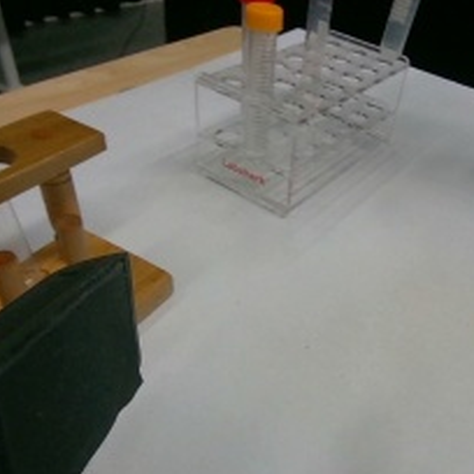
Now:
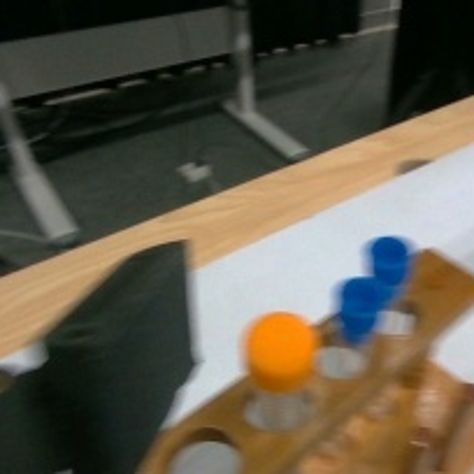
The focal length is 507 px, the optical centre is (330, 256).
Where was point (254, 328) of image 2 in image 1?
out of view
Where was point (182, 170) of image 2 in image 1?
out of view
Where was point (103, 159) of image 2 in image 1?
out of view
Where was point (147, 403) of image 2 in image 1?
on the gripper
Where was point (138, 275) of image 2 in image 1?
on the gripper
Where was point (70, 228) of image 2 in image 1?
out of view
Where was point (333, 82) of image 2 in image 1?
[116, 52]
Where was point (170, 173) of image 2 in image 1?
out of view
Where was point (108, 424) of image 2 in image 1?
on the gripper
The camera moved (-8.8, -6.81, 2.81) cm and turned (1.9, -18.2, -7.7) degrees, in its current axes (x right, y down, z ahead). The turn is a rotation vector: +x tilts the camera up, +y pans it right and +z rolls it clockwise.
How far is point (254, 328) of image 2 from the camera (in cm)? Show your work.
Same point in image 1: out of view, so can't triangulate
Estimated depth ≈ 14.1 cm
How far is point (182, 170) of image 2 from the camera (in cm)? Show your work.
Same point in image 1: out of view, so can't triangulate
Estimated depth ≈ 157.7 cm
